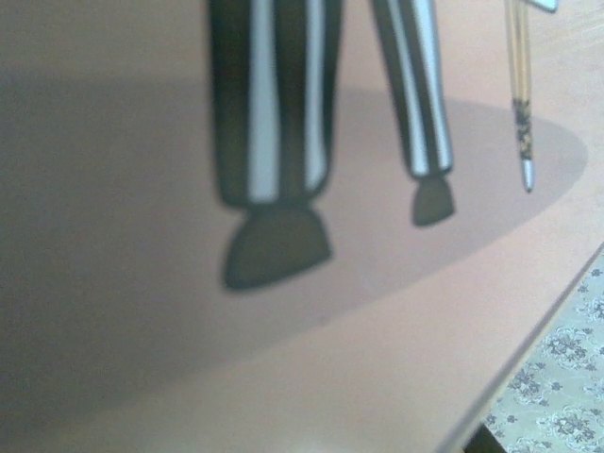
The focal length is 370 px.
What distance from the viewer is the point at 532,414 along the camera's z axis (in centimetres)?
55.6

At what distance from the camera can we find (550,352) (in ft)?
1.833

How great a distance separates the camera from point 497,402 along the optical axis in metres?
0.576

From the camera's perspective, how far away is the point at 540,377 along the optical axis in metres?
0.560
